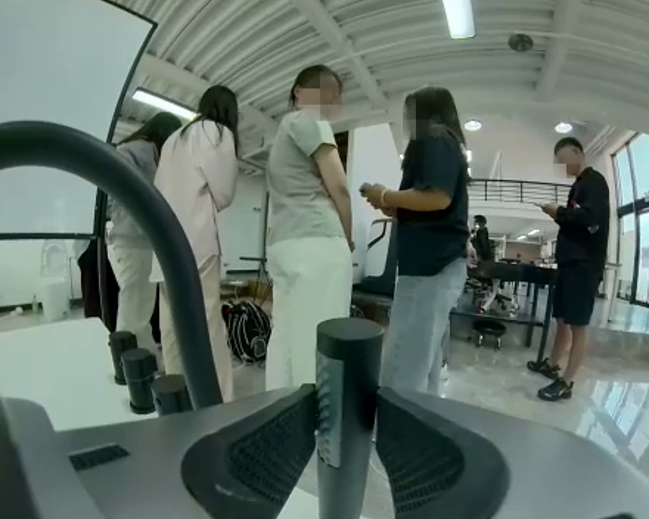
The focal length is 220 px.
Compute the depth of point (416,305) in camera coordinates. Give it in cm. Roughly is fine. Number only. 69
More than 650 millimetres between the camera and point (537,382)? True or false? true
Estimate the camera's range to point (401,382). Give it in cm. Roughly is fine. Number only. 70
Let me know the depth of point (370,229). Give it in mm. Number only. 3180
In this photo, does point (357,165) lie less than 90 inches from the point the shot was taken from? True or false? false
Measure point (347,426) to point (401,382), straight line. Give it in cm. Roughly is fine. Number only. 76
